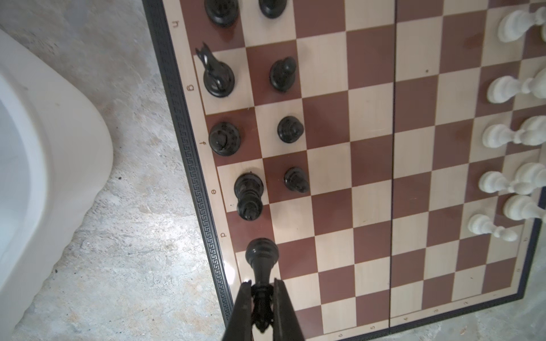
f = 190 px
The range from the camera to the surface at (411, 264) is 17 centimeters.
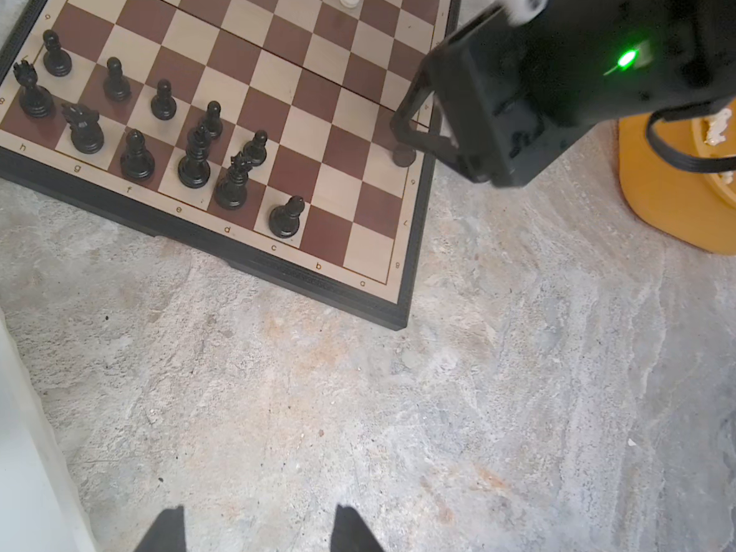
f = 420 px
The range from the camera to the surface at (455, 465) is 30 centimeters.
